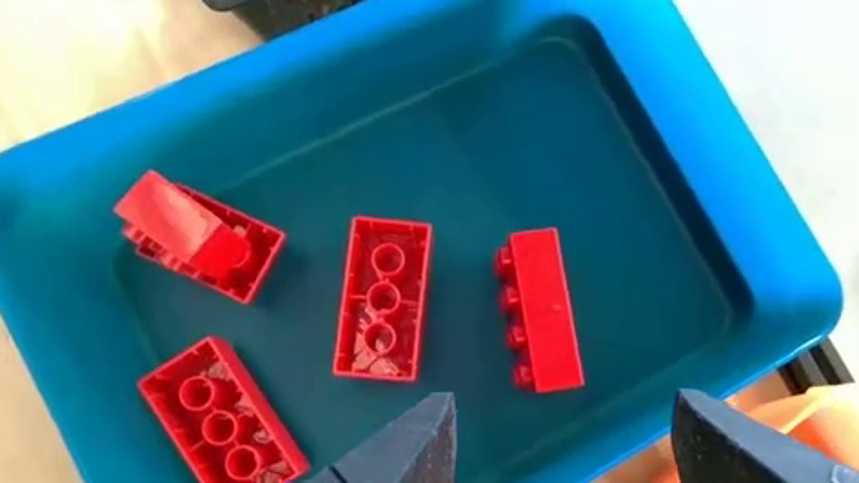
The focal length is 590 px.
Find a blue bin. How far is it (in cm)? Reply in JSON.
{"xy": [758, 258], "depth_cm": 25.9}
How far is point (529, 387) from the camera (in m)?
0.255
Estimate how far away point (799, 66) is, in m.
0.343
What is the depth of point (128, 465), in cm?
19.4
